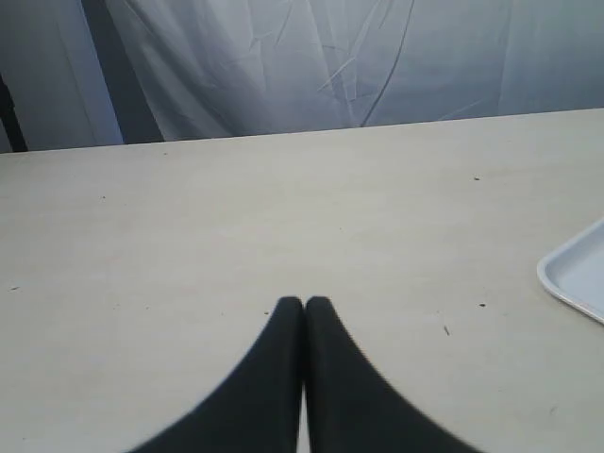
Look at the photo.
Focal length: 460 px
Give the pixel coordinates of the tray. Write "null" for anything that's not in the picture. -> (578,274)
